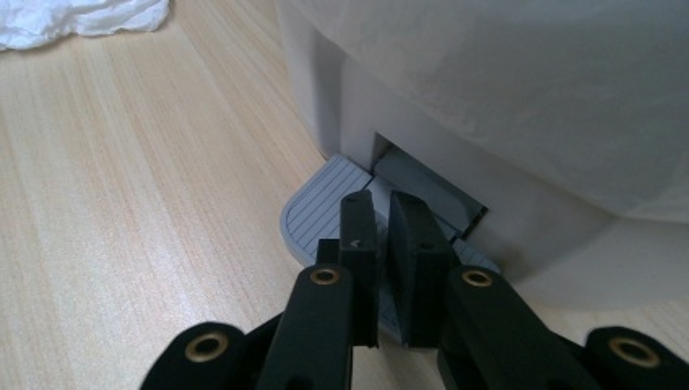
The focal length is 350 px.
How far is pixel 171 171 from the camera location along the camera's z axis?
13.6 cm

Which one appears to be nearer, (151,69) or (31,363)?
(31,363)

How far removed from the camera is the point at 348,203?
9.0 cm

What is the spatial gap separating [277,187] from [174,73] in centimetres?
7.9

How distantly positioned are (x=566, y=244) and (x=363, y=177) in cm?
5.3

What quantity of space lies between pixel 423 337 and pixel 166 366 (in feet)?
0.159

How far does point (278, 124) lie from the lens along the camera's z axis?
149 millimetres

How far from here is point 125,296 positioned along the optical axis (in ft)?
0.369

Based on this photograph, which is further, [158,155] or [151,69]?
[151,69]

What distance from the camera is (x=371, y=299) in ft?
0.237

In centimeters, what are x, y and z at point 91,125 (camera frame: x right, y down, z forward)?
(-10.4, -2.8, 14.5)

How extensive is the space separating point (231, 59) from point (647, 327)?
7.63 inches

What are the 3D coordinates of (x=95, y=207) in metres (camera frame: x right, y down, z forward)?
(-0.090, 0.005, 0.127)

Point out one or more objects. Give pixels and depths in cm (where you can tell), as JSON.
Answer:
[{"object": "paper towel", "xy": [77, 18], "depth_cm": 17.6}, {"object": "grey foot pedal", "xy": [333, 208]}]

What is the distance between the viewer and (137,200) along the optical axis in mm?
129

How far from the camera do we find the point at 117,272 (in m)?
0.116

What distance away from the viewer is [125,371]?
0.336 ft

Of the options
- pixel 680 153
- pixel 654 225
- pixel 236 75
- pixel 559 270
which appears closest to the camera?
pixel 680 153
